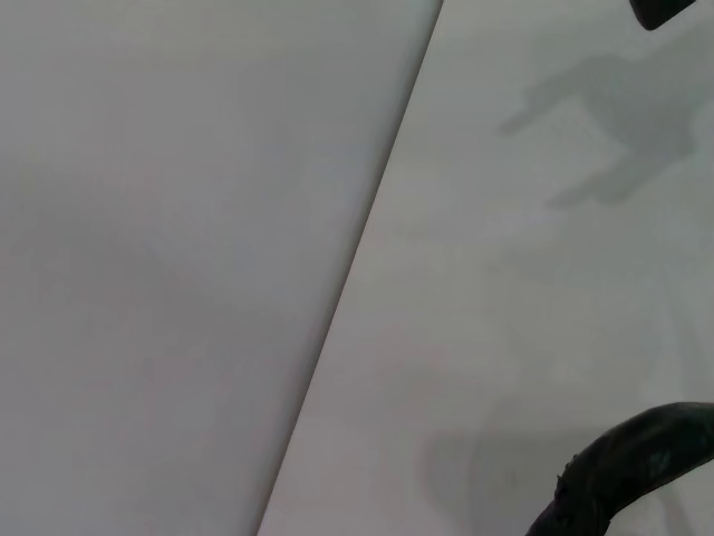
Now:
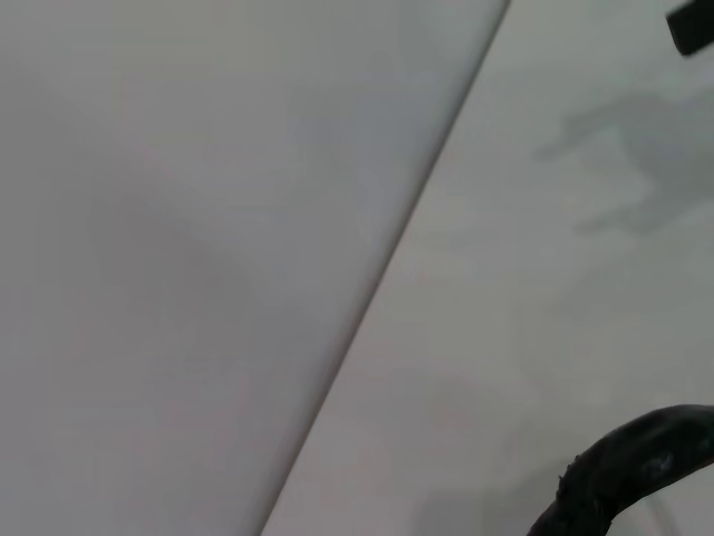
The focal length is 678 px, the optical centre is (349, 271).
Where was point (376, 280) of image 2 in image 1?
[344, 276]
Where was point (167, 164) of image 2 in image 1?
[103, 190]
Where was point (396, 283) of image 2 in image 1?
[364, 277]
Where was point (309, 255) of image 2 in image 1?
[270, 261]
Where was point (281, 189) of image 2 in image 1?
[232, 198]
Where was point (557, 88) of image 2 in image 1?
[511, 60]
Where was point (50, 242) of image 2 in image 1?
out of view
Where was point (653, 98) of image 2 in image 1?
[608, 64]
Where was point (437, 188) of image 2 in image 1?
[398, 174]
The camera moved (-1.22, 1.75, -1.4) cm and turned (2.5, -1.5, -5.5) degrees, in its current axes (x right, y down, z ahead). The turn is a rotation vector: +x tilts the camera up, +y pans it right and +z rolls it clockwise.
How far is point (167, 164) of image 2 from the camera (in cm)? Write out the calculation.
Match in image 1: (103, 190)
Lens distortion: small
Without the rotation = (103, 190) rotated by (-2.5, 1.5, 5.5) degrees = (131, 198)
Parallax in x = 131 - 167 = -36 px
Pixels from centre = 131 - 349 = -218 px
Depth = (focal length × move right - pixels from centre × move ahead) / parallax = (678 × (-1.22) - (-218) × (-1.4)) / (-36) = (-827.16 - 305.2) / (-36) = -1132.36 / (-36) = 31.5 cm
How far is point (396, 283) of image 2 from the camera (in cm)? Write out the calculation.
Match in image 1: (364, 277)
Lens distortion: small
Without the rotation = (364, 277) rotated by (-2.5, 1.5, 5.5) degrees = (380, 309)
Parallax in y = 309 - 283 = 26 px
Pixels from centre = 309 - 271 = 38 px
Depth = (focal length × move down - pixels from centre × move ahead) / parallax = (678 × 1.75 - 38 × (-1.4)) / 26 = (1186.5 - (-53.2)) / 26 = 1239.7 / 26 = 47.7 cm
